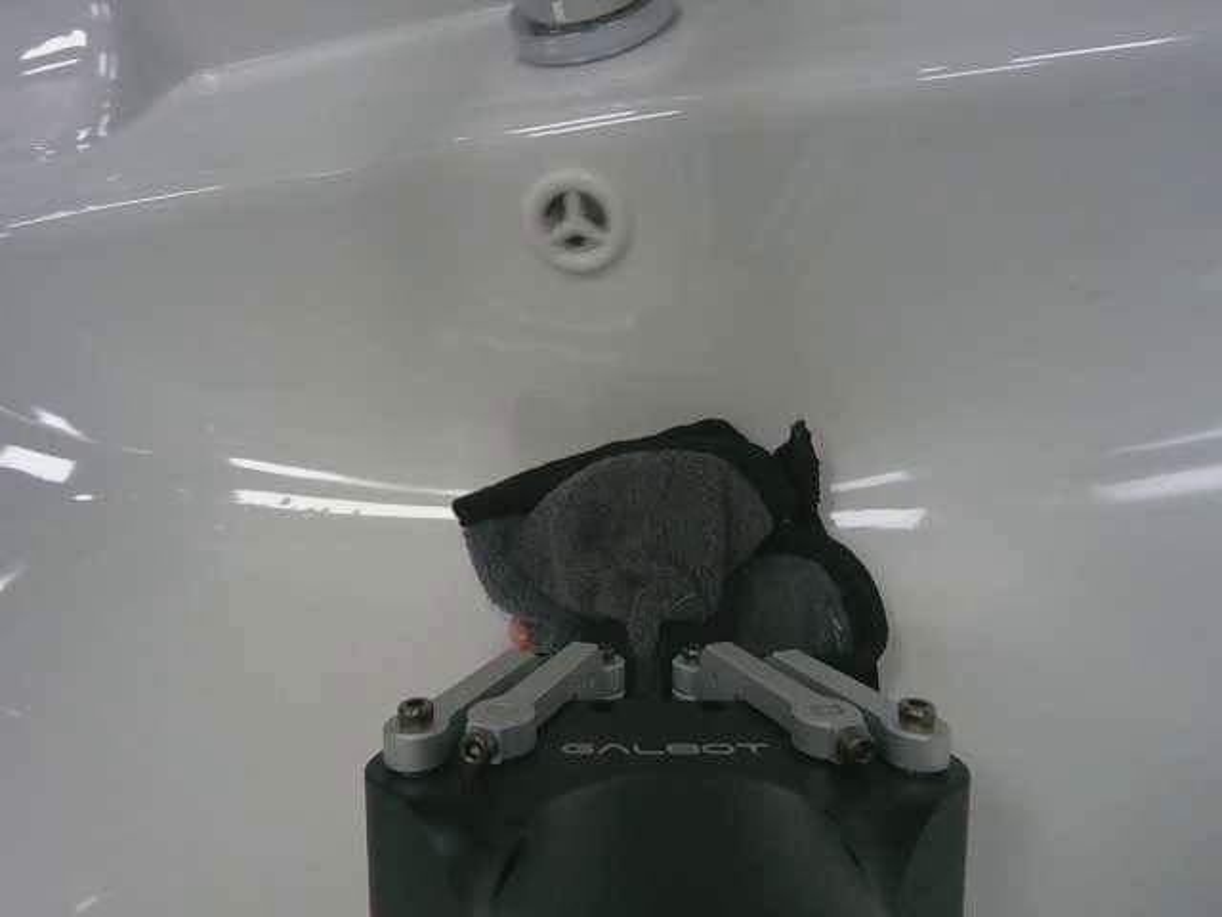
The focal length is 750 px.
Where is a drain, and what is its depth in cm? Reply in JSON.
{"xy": [575, 211], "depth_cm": 20.1}
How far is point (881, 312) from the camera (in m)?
0.20
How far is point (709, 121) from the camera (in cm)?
18.2
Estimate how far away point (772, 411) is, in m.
0.22
